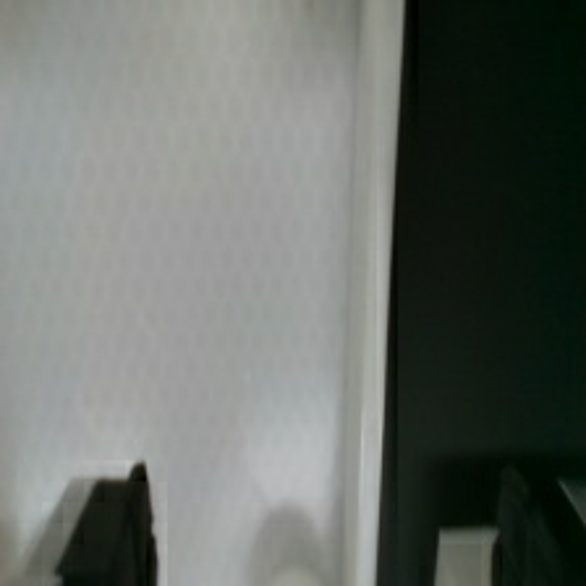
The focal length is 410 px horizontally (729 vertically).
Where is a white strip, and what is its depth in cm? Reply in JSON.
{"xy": [380, 35], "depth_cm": 14.0}
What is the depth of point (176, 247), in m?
0.149
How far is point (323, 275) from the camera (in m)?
0.153
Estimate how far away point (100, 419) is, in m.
0.160
